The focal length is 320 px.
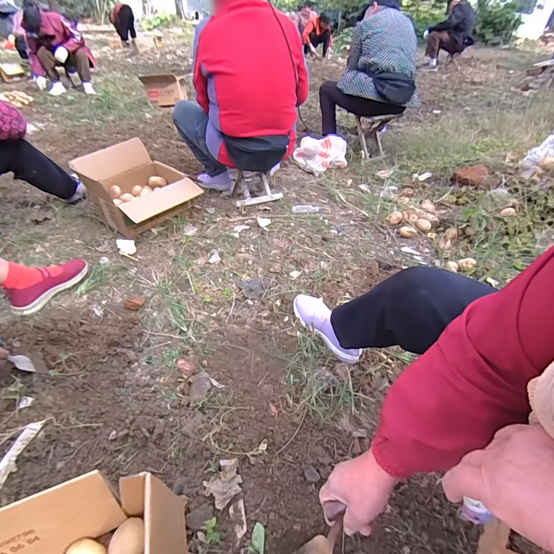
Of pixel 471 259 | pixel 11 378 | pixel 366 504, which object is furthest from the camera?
pixel 471 259

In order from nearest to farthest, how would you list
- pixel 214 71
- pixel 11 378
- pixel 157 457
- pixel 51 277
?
pixel 157 457, pixel 11 378, pixel 51 277, pixel 214 71

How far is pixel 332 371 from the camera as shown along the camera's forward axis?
0.848 metres

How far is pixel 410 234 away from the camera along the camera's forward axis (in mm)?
1455

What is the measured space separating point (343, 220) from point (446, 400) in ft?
3.967

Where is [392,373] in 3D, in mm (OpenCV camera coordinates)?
(319, 268, 877)

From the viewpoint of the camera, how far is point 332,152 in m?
1.997

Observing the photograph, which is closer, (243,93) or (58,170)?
(243,93)

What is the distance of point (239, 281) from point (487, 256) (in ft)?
3.264

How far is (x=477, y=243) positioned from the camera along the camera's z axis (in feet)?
4.606

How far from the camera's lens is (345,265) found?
1217mm

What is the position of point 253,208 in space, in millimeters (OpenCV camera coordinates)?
(-112, -323, 1525)

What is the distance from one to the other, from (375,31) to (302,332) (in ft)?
6.627

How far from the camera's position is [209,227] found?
1379mm

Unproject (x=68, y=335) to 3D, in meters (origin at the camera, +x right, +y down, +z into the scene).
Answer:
(-0.601, 0.170, 0.908)

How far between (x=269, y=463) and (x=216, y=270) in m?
0.674

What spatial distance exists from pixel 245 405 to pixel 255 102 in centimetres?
106.9

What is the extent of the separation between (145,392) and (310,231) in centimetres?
90.1

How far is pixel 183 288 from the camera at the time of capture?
3.567 feet

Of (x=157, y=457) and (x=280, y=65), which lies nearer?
(x=157, y=457)

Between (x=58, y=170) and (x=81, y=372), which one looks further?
(x=58, y=170)

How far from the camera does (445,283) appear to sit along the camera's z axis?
0.512m

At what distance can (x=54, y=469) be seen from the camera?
64.8cm
